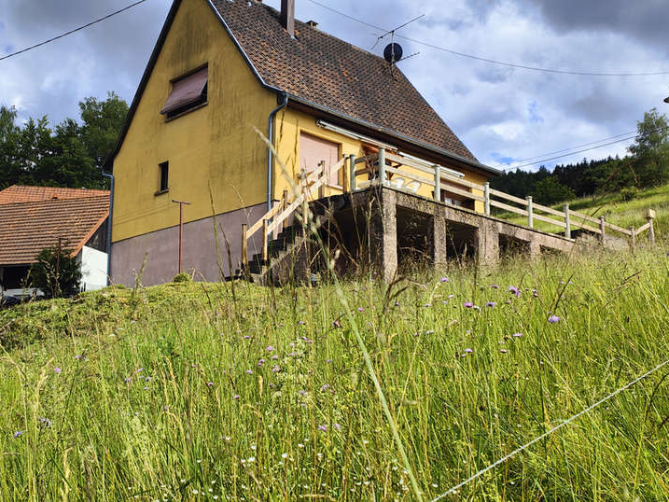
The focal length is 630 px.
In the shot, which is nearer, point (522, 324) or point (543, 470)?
point (543, 470)

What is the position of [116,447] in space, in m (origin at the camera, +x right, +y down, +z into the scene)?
(-0.81, 0.73, 2.27)

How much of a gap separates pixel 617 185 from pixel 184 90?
52.9ft

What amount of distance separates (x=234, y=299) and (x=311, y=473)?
2.24 feet

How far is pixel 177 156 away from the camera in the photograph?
17536 mm

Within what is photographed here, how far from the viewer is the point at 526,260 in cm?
919

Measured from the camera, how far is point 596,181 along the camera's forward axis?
104 inches

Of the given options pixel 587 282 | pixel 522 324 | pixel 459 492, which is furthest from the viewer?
pixel 587 282

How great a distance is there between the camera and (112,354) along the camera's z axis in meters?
3.80

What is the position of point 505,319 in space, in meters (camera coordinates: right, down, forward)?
(0.88, 0.36, 3.48)

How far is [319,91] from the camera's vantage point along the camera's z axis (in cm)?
1704

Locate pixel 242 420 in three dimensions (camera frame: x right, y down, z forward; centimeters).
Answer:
(-32, 58, 216)

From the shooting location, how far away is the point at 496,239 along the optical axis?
13832 millimetres

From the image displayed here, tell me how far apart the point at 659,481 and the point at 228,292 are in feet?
5.17

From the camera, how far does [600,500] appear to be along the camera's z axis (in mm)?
1822

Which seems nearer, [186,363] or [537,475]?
[537,475]

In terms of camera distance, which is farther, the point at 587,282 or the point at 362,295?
the point at 587,282

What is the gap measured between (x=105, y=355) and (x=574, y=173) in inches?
2226

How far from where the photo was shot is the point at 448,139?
2113 centimetres

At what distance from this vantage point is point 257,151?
50.3ft

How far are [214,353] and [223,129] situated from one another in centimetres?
1361

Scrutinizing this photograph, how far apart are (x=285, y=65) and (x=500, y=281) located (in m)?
13.0

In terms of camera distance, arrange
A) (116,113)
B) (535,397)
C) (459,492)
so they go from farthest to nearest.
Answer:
(116,113) > (535,397) > (459,492)
